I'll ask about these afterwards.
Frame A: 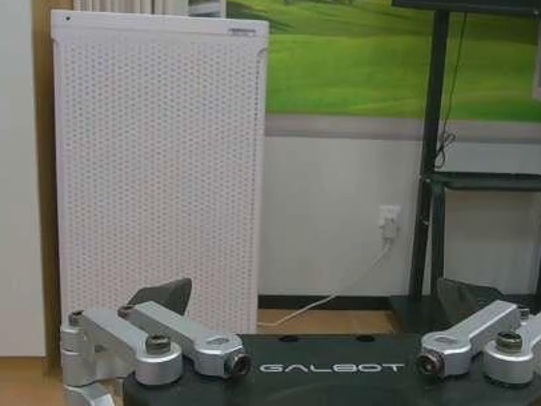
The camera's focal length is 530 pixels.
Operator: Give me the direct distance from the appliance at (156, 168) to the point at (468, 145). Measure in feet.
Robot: 3.9 feet
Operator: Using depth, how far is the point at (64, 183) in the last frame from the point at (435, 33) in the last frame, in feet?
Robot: 4.1 feet
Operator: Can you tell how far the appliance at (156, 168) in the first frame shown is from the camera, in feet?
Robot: 4.6 feet
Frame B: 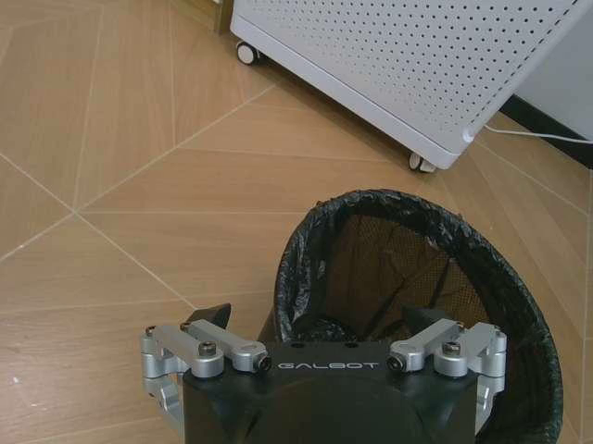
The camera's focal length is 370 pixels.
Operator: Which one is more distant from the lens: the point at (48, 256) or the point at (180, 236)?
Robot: The point at (180, 236)
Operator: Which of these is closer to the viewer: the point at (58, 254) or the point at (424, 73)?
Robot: The point at (58, 254)
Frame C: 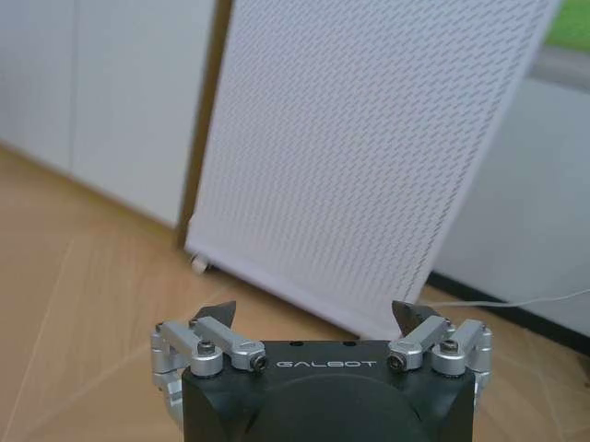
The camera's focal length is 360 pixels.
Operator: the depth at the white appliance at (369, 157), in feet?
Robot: 2.2 feet
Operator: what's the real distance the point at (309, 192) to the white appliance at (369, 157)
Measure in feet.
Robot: 0.5 feet
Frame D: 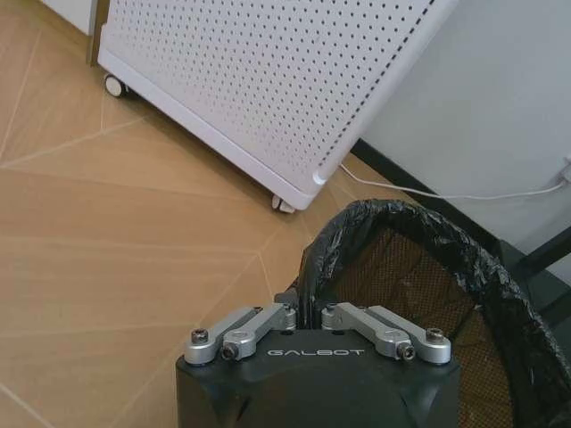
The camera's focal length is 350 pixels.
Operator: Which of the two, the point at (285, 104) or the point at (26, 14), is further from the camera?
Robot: The point at (26, 14)
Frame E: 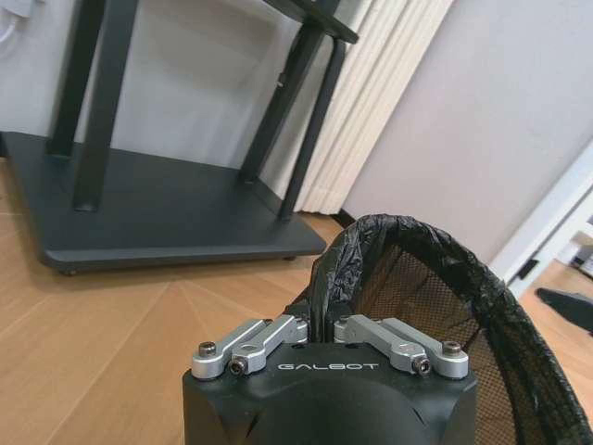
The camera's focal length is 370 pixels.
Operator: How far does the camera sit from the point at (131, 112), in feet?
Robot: 3.0 feet
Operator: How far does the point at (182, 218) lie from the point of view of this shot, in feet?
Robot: 2.6 feet
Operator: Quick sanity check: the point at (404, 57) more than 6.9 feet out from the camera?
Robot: Nope
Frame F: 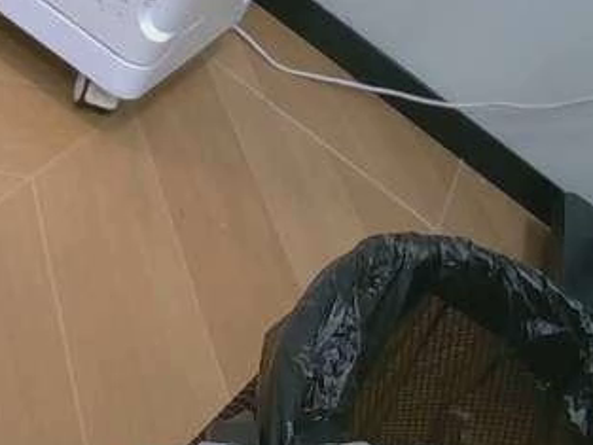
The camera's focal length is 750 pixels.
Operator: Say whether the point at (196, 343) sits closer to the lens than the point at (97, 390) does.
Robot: Nope
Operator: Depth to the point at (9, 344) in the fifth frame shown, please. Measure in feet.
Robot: 1.6 feet
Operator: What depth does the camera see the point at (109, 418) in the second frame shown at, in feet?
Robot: 1.3 feet
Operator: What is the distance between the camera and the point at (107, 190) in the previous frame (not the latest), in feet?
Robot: 2.4 feet
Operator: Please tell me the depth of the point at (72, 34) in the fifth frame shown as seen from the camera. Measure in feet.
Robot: 2.2 feet
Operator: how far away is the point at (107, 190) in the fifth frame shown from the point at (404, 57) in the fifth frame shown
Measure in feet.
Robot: 3.2 feet
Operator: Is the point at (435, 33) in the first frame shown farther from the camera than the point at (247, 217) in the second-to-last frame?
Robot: Yep
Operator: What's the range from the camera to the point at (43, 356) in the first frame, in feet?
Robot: 5.1 feet
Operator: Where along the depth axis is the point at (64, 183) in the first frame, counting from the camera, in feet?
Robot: 4.6 feet
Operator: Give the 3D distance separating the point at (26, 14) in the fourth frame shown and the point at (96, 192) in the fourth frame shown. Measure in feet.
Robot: 1.9 feet
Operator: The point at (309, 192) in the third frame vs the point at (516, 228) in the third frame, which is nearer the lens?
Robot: The point at (309, 192) in the third frame
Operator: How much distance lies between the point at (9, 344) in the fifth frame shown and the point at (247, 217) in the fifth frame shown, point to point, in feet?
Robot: 1.8 feet
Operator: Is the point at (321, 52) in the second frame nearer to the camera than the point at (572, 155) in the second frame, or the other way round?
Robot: The point at (321, 52) in the second frame
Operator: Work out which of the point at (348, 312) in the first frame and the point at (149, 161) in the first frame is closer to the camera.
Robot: The point at (149, 161) in the first frame
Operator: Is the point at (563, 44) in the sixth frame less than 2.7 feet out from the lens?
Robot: Nope
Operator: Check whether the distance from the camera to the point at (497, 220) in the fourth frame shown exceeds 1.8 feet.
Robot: Yep
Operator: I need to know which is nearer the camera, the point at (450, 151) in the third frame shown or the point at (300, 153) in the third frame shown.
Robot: The point at (450, 151) in the third frame shown
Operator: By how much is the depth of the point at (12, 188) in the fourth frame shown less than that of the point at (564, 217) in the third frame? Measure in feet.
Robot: 1.6 feet
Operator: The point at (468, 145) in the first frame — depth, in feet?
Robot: 6.4 feet
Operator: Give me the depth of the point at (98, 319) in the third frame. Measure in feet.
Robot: 2.3 feet
